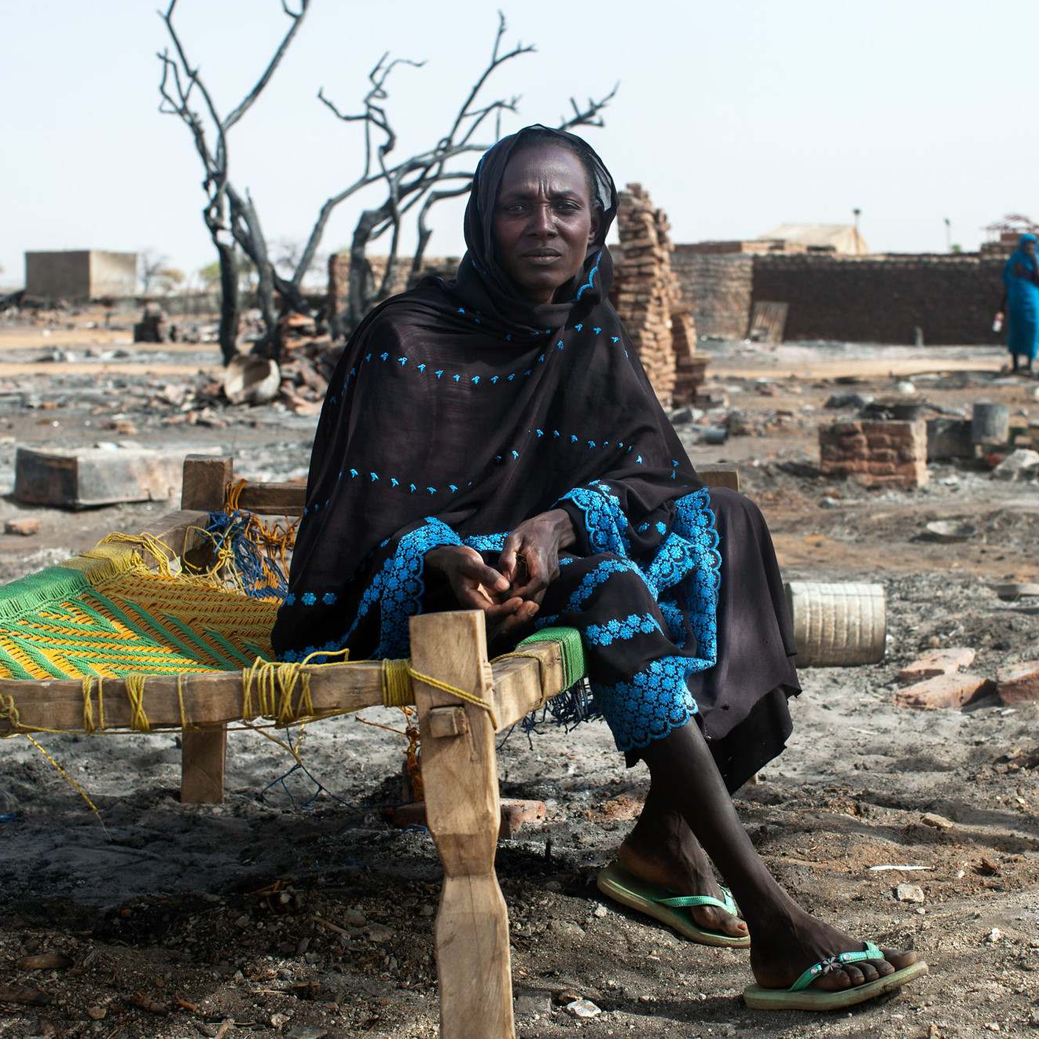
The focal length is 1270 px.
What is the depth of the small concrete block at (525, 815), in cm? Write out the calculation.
Edges: (500, 818), (545, 818)
Real size ≈ 11.1 cm
Size in the image = 545 - 500 = 45 px
Depth = focal length · real size / size in the image = 1270 · 11.1 / 45 = 313.3 cm
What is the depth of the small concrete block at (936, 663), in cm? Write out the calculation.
Edges: (899, 672), (975, 653)
Real size ≈ 27.9 cm
Size in the image = √((975 - 899)² + (672 - 653)²) = 78 px
Depth = focal length · real size / size in the image = 1270 · 27.9 / 78 = 454.3 cm
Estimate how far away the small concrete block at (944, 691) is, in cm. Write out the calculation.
Edges: (894, 695), (994, 686)
Real size ≈ 33.3 cm
Size in the image = √((994 - 894)² + (695 - 686)²) = 100 px
Depth = focal length · real size / size in the image = 1270 · 33.3 / 100 = 422.9 cm
